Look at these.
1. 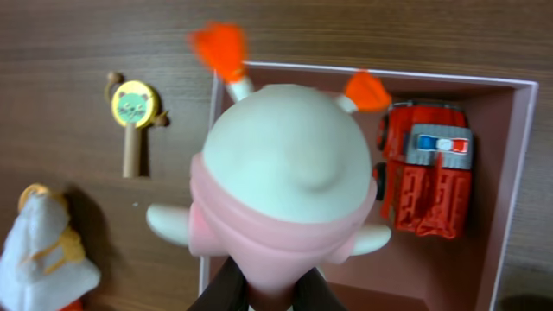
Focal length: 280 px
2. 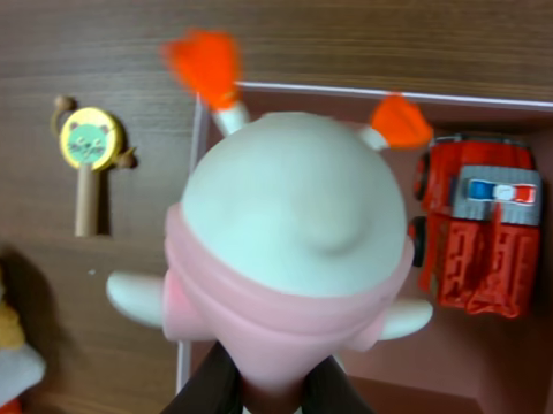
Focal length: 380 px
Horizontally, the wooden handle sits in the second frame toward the left.
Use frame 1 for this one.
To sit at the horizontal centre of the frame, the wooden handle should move right.
